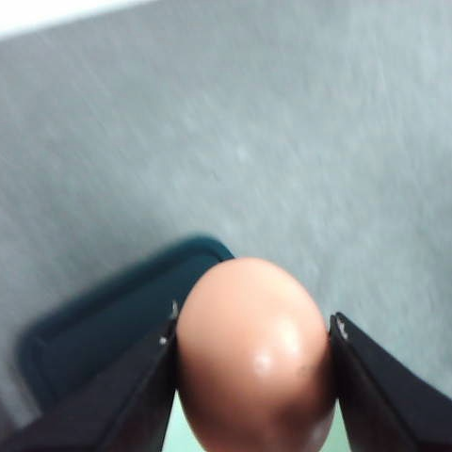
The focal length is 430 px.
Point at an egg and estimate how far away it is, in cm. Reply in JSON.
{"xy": [257, 391], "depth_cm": 9.4}
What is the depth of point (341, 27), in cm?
58.0
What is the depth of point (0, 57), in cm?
45.2
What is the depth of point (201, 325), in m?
0.10
